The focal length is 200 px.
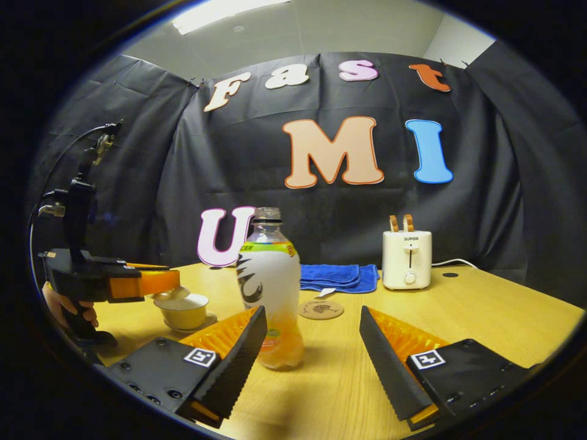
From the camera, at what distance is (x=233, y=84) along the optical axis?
89.2 cm

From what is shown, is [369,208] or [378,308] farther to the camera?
[369,208]

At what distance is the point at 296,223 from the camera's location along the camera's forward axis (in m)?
0.81

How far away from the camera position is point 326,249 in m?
0.81

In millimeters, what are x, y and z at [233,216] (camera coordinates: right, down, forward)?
(-275, -21, 864)

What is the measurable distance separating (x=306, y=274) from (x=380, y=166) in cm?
56.7

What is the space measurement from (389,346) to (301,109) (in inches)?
40.51

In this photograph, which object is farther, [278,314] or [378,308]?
[378,308]

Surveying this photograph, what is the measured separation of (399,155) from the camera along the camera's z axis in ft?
2.26

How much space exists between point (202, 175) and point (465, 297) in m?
1.11

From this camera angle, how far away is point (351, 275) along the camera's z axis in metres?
0.60

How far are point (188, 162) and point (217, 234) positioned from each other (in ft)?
1.45

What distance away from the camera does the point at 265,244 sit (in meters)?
0.19

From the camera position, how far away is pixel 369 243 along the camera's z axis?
0.74 meters

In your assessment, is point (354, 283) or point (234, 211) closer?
point (354, 283)

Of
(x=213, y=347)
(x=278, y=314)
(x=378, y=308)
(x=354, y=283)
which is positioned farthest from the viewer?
(x=354, y=283)

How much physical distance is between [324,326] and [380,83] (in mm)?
1163

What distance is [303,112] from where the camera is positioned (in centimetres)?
82.6

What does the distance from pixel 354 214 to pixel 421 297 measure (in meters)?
0.46

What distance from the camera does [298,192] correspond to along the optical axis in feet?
2.68

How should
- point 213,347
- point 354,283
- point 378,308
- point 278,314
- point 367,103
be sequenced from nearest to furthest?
1. point 213,347
2. point 278,314
3. point 378,308
4. point 354,283
5. point 367,103

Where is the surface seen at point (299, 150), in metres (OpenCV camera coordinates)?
(0.019, -0.350, 0.826)

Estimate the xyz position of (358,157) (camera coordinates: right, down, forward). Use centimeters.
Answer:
(26.2, -29.7, 75.0)
